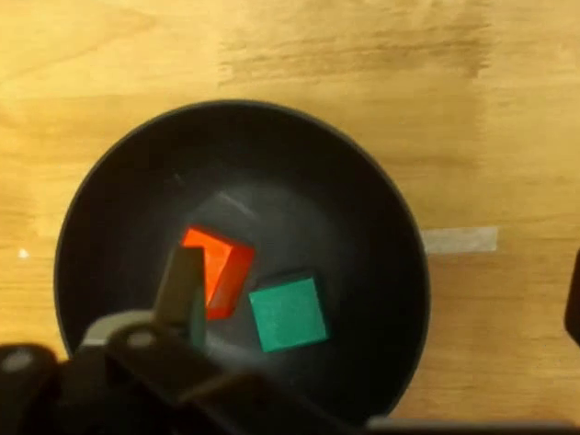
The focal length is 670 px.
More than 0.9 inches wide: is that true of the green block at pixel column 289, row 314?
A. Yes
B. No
A.
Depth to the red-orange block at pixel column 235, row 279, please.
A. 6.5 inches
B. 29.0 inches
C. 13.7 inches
C.
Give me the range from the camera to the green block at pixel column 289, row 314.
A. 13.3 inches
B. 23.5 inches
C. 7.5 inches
A.
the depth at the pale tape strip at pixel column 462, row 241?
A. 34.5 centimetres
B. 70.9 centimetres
A.
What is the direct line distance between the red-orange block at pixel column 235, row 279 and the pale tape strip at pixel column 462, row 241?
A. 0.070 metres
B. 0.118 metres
B.
